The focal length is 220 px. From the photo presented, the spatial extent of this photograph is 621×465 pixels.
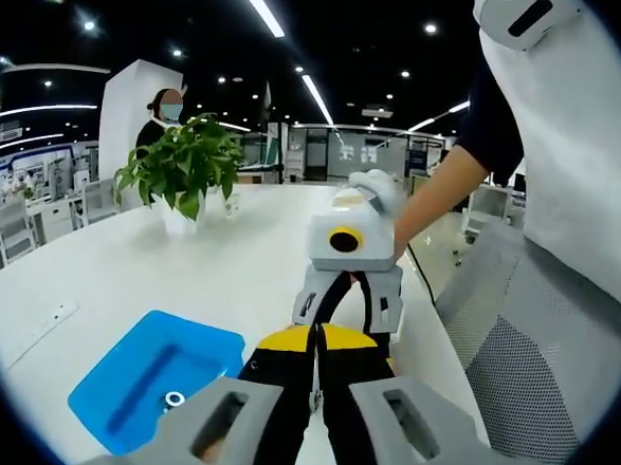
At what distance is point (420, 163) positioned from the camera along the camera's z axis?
5.075 meters

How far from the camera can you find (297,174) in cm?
534.5

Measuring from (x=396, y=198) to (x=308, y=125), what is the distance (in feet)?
19.145

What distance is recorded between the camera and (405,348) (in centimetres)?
22.9

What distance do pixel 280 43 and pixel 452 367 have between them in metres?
3.804

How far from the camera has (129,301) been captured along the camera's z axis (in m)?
0.265

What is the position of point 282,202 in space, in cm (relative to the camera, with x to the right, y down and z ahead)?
(-13.2, -14.4, 106.0)

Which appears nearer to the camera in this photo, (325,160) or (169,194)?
(169,194)

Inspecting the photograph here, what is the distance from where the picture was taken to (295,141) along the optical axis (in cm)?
517.0

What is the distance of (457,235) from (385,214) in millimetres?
3768

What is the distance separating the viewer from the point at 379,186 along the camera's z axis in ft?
0.584

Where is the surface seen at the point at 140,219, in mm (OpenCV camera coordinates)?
(-695, -46, 714)

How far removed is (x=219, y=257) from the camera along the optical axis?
45.9 centimetres

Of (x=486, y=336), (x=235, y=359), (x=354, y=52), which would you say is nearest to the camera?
(x=235, y=359)

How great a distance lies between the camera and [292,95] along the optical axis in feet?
14.244

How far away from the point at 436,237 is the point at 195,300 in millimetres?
3438

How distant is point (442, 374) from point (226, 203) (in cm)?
73.8

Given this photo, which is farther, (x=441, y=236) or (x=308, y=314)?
(x=441, y=236)

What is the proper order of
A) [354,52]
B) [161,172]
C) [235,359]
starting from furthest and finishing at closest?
[354,52], [161,172], [235,359]

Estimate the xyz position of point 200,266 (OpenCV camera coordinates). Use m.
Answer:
(-0.224, 0.071, 0.412)

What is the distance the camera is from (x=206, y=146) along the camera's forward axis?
498mm

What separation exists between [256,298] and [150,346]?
181 millimetres

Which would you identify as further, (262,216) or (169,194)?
(262,216)
